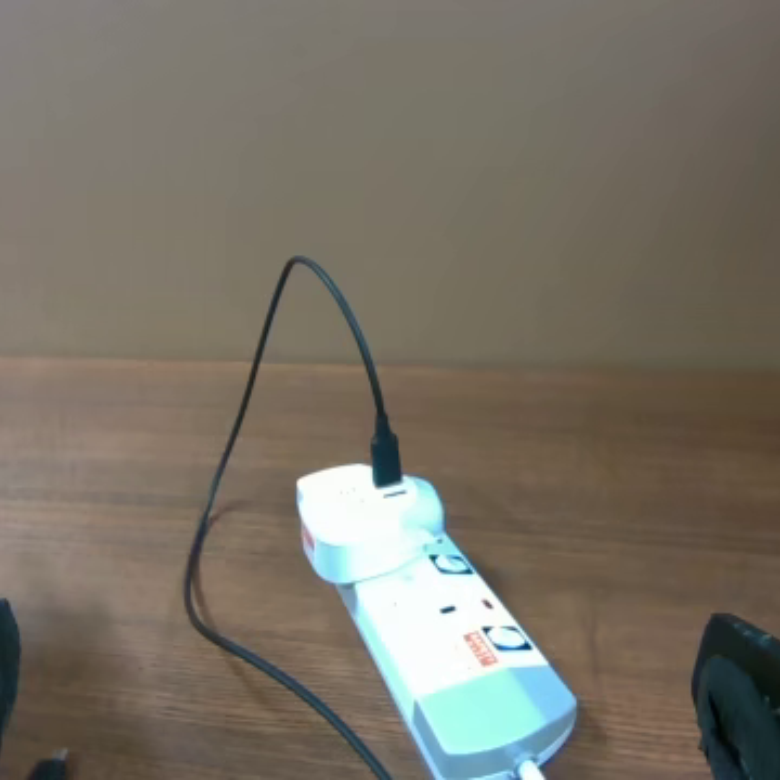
### Need the left-right offset of the socket near (x=456, y=646) wrt the fingertips. Roughly is fine.
Close to 4cm to the right.

### Robot, how far forward along the gripper's pointing direction is the socket near (x=456, y=646) from your fingertips? Roughly is fine.
16cm or so.

